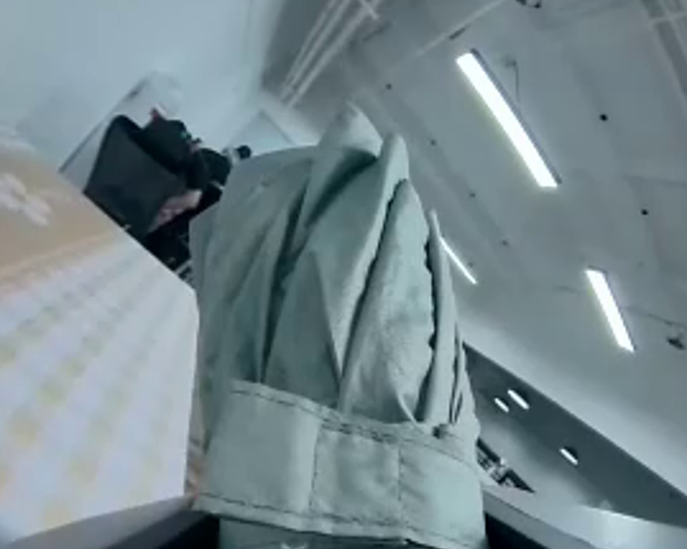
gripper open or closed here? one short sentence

The gripper looks at least partly open, with its dark edges apart at the bottom of the frame.

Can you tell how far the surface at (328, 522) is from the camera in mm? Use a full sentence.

Measured from the camera, the surface at (328, 522) is 72 millimeters away.

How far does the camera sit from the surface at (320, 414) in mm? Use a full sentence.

The scene depth at the surface at (320, 414) is 84 millimeters.

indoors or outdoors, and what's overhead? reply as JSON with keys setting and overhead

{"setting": "indoors", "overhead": "white ceiling with strip lights"}

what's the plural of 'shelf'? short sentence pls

The plural of 'shelf' is 'shelves'.

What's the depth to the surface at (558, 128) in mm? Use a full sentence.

The surface at (558, 128) sits 3186 millimeters from the camera.

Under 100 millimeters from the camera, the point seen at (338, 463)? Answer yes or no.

Yes

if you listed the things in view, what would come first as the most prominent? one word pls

Fabric

